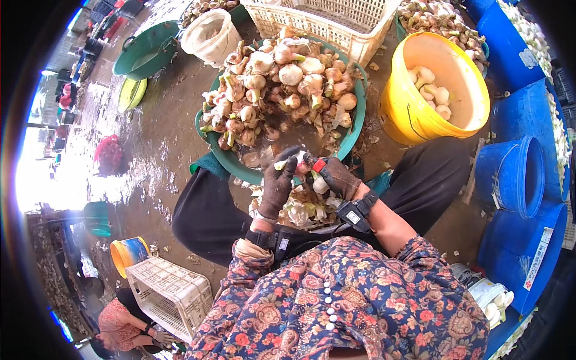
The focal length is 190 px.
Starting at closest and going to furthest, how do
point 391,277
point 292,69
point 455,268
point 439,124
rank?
1. point 391,277
2. point 439,124
3. point 292,69
4. point 455,268

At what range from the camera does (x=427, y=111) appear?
318mm

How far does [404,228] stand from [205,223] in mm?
426

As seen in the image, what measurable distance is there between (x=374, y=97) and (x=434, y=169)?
44.5 centimetres

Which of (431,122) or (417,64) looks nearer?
(431,122)

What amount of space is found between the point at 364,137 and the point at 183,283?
1121 mm

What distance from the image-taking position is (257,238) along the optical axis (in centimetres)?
34.7

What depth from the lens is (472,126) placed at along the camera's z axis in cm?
32.8

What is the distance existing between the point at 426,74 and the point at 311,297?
679mm

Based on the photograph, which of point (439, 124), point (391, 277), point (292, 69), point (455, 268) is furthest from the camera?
point (455, 268)

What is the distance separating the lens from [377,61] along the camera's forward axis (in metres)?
0.637

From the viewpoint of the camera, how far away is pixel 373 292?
166 mm

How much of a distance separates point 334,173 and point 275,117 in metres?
0.374

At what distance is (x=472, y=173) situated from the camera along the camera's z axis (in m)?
0.478

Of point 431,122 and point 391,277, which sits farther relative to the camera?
point 431,122

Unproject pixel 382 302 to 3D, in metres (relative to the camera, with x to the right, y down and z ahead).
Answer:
(0.082, 0.125, 0.150)

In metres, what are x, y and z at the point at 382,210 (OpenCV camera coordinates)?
(0.153, 0.055, 0.336)

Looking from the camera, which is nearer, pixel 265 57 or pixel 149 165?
pixel 265 57

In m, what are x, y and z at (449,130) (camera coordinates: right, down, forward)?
(0.341, -0.121, 0.320)

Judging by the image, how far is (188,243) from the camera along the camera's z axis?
0.369 metres

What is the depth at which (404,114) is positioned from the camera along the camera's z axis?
43.1cm

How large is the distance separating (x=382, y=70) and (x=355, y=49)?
249mm

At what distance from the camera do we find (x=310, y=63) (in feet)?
1.422
